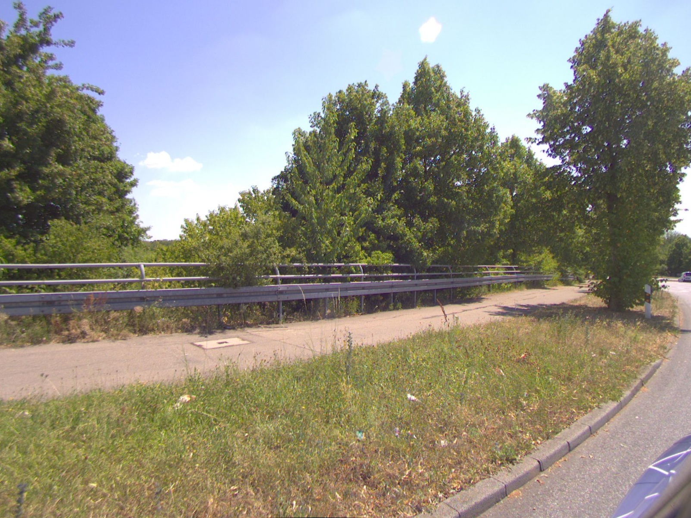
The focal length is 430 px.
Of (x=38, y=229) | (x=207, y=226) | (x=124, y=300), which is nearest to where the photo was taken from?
(x=124, y=300)

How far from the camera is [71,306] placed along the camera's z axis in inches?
249

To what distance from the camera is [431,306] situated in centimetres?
1215

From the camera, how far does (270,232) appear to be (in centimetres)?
935

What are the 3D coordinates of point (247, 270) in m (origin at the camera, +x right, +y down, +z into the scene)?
(-1.84, 0.20, 7.96)

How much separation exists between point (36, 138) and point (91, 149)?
2.04 metres

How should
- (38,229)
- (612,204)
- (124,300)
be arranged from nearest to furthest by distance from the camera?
(124,300) < (38,229) < (612,204)

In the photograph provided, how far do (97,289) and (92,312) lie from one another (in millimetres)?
1221

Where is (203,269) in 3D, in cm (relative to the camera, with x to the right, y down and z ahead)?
(-299, 21, 885)

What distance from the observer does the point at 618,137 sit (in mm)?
11760

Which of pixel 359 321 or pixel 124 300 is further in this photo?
pixel 359 321

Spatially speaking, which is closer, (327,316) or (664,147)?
(327,316)

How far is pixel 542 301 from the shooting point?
47.6 ft

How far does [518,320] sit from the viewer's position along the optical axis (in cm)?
928

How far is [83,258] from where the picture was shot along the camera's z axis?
7479 mm

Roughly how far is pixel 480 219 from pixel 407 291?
4.50m

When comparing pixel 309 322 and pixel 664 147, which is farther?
pixel 664 147

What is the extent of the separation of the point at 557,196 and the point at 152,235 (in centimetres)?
1302

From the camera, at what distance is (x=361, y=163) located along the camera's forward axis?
509 inches

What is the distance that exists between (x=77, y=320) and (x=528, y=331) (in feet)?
25.0

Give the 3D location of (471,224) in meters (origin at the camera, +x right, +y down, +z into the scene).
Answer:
(4.30, -1.16, 14.98)

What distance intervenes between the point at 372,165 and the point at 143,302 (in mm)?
8579

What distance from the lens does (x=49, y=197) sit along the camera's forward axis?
8.18 metres
